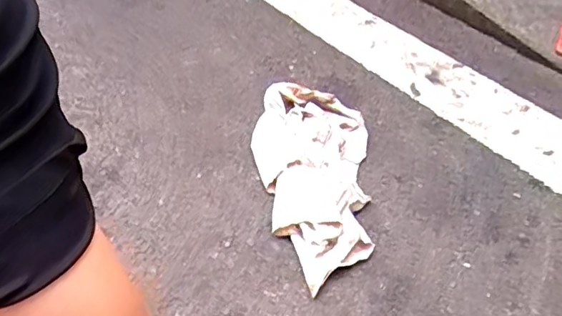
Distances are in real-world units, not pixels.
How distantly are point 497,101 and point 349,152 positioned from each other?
0.946ft

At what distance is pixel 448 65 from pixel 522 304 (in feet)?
1.515

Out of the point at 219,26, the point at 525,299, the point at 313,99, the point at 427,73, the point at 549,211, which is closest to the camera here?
the point at 525,299

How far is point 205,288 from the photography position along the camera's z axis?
62.0cm

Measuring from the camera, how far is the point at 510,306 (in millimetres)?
603

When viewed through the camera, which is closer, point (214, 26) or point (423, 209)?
point (423, 209)

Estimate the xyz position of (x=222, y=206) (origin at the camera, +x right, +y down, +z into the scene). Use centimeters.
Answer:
(-7.7, 6.3, 70.3)

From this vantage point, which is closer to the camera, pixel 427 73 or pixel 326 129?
pixel 326 129

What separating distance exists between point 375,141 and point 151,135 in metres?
0.338

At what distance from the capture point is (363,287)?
24.36 inches

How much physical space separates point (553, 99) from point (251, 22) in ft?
1.885

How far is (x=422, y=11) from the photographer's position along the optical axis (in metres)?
1.127

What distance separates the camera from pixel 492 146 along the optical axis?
799 millimetres

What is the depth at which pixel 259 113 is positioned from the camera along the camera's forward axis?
2.686 ft

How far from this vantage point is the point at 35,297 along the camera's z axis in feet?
0.679

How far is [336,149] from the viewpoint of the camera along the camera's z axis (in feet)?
2.486

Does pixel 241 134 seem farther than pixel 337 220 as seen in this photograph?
Yes

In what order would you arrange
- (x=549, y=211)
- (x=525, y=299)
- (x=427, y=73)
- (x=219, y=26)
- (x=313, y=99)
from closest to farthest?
1. (x=525, y=299)
2. (x=549, y=211)
3. (x=313, y=99)
4. (x=427, y=73)
5. (x=219, y=26)

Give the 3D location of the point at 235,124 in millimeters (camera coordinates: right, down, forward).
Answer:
(-71, -52, 839)

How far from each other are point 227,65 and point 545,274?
59.3cm

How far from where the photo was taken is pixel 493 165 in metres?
0.771

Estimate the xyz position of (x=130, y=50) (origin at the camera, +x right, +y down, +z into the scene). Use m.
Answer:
(-0.276, -0.197, 0.988)

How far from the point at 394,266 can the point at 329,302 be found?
0.303 ft
